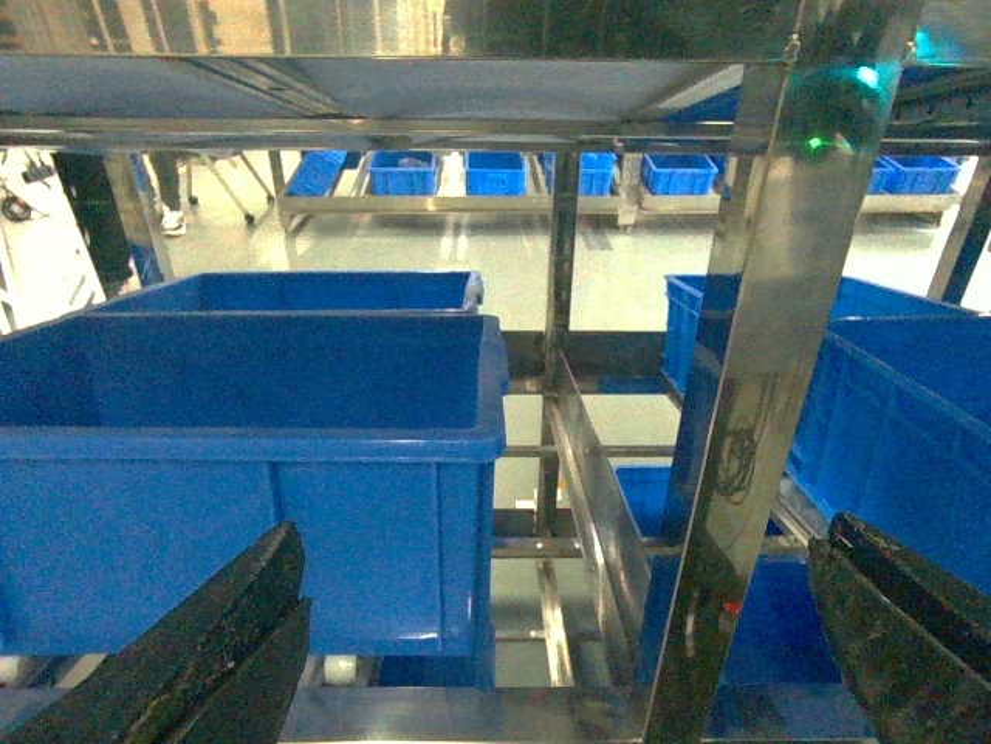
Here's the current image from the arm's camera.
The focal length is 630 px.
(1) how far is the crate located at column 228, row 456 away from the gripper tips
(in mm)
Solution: Distance is 305 mm.
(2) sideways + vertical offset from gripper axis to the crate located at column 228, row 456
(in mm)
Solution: Move the gripper 167 mm to the left and 143 mm down.
